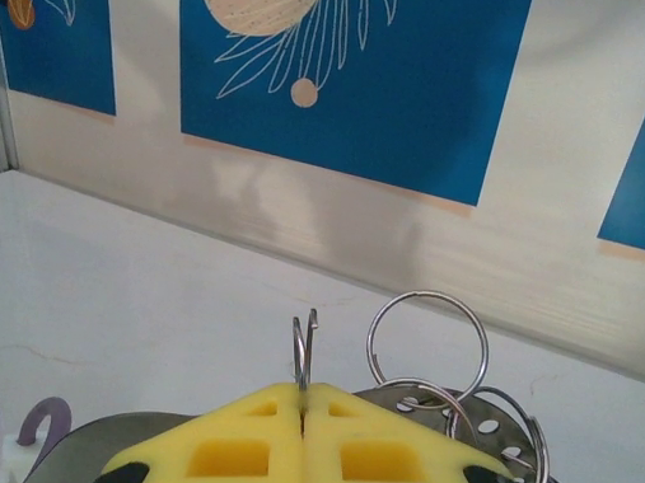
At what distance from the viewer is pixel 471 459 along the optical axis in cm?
6.7

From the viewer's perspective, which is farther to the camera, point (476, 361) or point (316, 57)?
point (316, 57)

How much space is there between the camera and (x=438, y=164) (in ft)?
1.88

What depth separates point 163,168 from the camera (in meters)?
0.74

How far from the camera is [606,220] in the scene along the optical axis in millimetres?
524

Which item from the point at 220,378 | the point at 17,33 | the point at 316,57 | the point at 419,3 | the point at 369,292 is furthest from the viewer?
the point at 17,33

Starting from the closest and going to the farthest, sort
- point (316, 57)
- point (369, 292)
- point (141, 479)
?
point (141, 479) → point (316, 57) → point (369, 292)

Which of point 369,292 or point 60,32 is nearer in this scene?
point 369,292

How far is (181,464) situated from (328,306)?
52.3 centimetres

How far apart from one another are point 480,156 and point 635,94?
0.15 metres

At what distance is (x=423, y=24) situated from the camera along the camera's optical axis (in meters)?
0.52

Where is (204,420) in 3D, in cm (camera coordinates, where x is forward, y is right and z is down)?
(7.6, -1.8, 2.7)

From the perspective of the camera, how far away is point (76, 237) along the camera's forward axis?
663 millimetres

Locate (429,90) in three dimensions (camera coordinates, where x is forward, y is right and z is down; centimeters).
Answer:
(54.5, 11.6, -16.4)

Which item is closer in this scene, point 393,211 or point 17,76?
point 393,211

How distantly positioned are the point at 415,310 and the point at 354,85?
10.76 inches

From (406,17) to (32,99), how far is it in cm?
63.7

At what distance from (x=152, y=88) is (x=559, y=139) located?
0.53 meters

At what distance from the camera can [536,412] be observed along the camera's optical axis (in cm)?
47.5

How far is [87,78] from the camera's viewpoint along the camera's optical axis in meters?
0.74

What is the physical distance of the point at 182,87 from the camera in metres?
0.67

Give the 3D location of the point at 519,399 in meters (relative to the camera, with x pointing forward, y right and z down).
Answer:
(0.488, 0.188, 0.151)

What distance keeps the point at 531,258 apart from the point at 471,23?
0.859 ft
